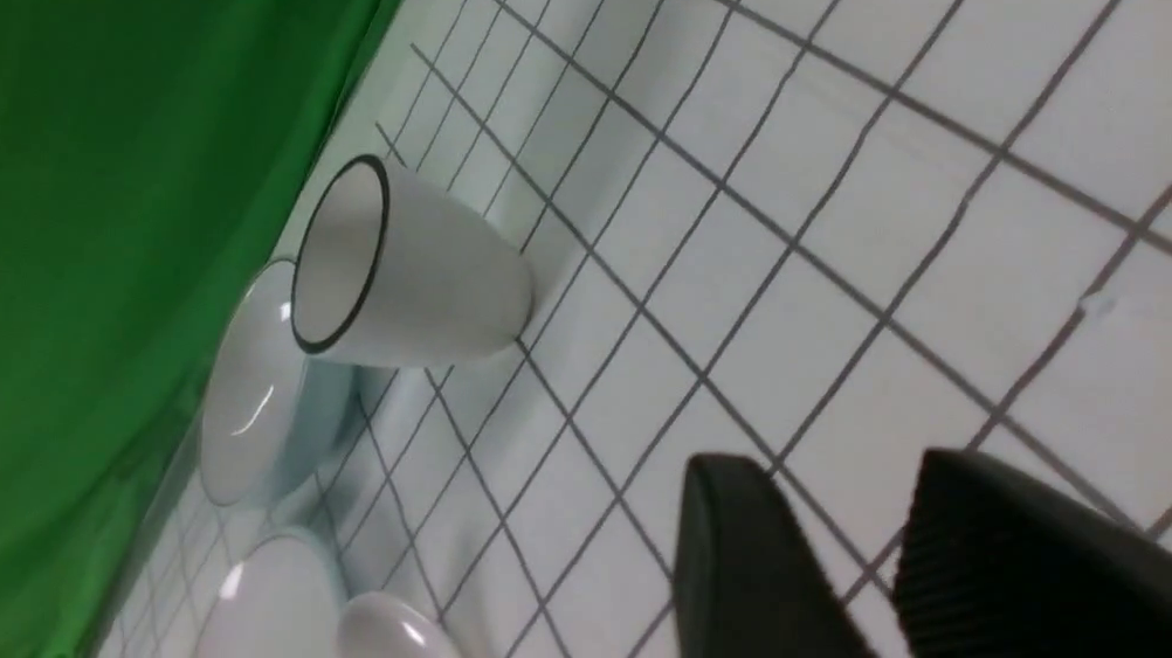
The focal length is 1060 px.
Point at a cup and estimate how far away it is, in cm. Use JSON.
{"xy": [409, 276], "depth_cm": 36.1}
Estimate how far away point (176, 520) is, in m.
0.690
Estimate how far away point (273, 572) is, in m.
0.500
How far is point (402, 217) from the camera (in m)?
0.360
